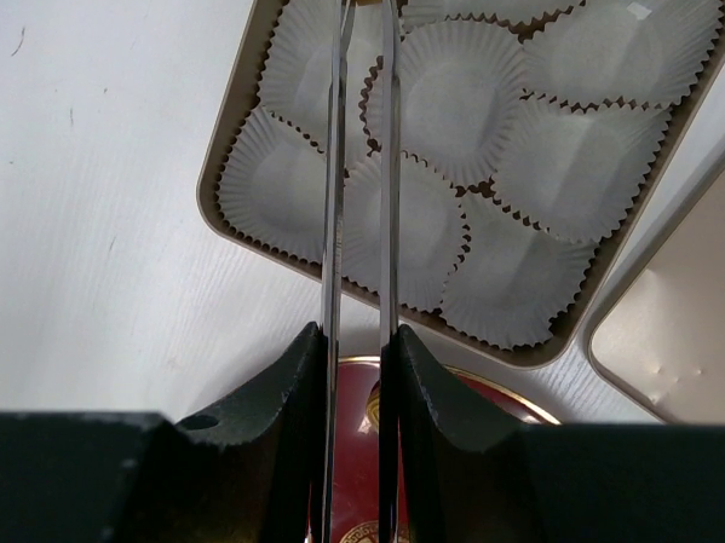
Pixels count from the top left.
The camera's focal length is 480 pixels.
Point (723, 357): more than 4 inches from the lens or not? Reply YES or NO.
YES
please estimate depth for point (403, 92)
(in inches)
around 9.7 inches
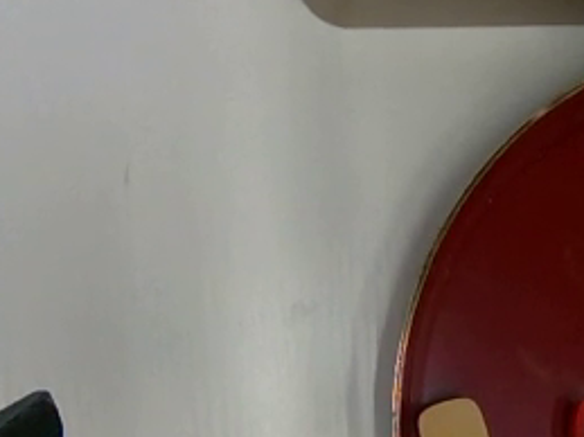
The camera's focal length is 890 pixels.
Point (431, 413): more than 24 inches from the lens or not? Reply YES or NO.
NO
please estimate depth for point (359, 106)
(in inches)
around 14.2 inches
